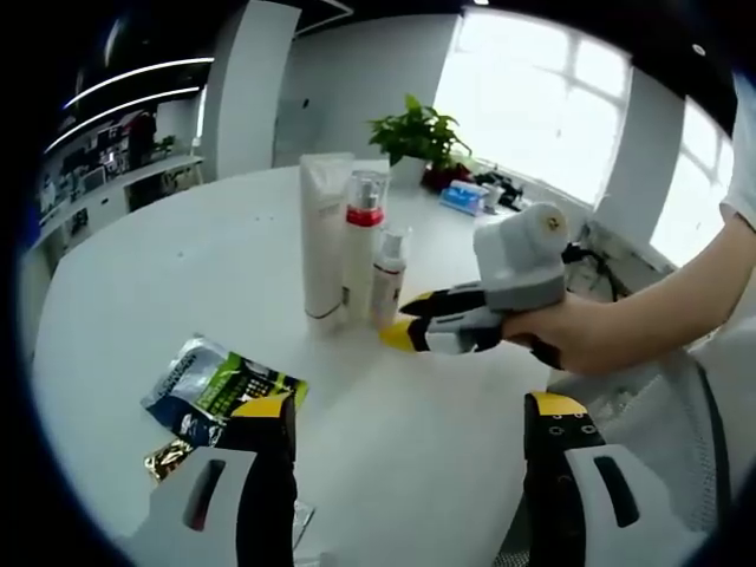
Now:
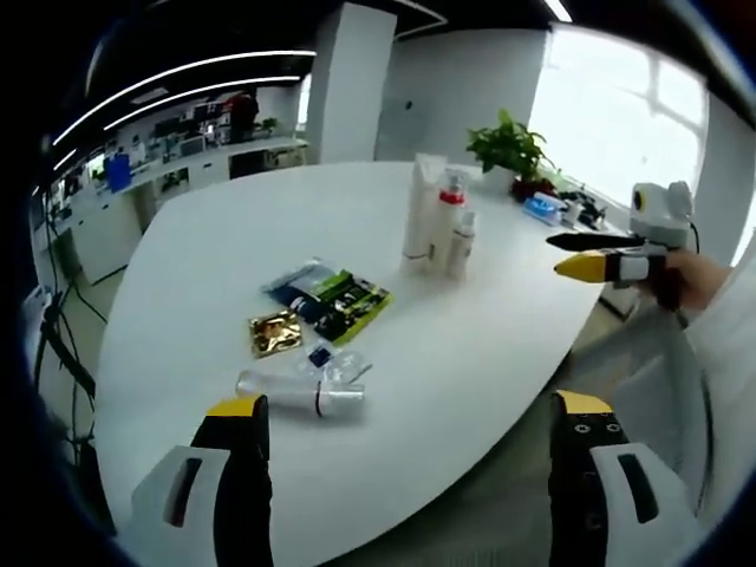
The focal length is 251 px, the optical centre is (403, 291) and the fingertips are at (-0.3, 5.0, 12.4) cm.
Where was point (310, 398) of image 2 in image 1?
out of view
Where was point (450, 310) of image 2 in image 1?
[383, 378]
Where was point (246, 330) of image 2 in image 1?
[147, 475]
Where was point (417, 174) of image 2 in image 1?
[306, 184]
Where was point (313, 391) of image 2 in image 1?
out of view
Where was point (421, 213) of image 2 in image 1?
[322, 248]
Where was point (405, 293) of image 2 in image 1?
[321, 373]
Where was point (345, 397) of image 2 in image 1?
out of view
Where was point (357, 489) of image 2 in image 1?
out of view
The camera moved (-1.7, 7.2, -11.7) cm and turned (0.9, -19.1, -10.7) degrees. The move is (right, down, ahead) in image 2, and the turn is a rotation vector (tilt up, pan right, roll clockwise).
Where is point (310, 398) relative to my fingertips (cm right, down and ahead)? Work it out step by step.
Match in image 1: out of view, so can't triangulate
Depth by eye ≈ 18.8 cm
Right of the camera ≈ -7.9 cm
Down from the camera ≈ 9.1 cm
From the fingertips = (right, down, depth) - fingertips = (-7.9, 9.1, 18.8) - (-0.3, 5.0, 12.4) = (-7.6, 4.1, 6.4) cm
Is that point where the fingertips would close? no
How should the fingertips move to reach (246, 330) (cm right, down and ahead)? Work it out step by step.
Match in image 1: (147, 475)
Lens distortion: too large to triangulate
Depth by eye ≈ 26.1 cm
Right of the camera ≈ -19.3 cm
Down from the camera ≈ 4.8 cm
From the fingertips = (right, down, depth) - fingertips = (-19.3, 4.8, 26.1) - (-0.3, 5.0, 12.4) = (-19.0, -0.2, 13.7) cm
Is that point where the fingertips would close? no
